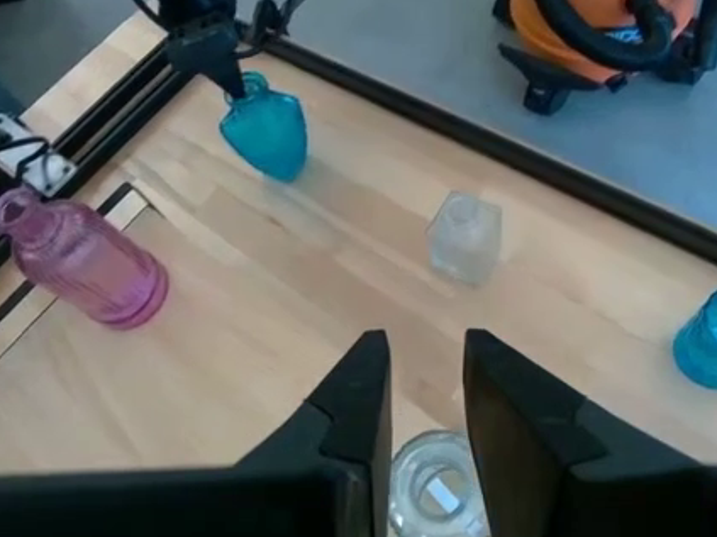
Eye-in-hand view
From the hand's current position, the pink vase @ (75, 254) is to the left.
The pink vase @ (75, 254) lies ahead of the gripper tips, along the gripper axis, by 0.230 meters.
